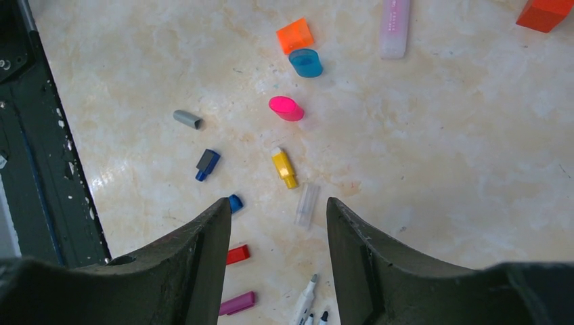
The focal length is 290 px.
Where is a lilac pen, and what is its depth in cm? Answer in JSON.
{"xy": [395, 20], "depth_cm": 25.6}
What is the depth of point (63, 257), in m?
0.349
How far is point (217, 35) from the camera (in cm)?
31.7
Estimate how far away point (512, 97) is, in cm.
23.8
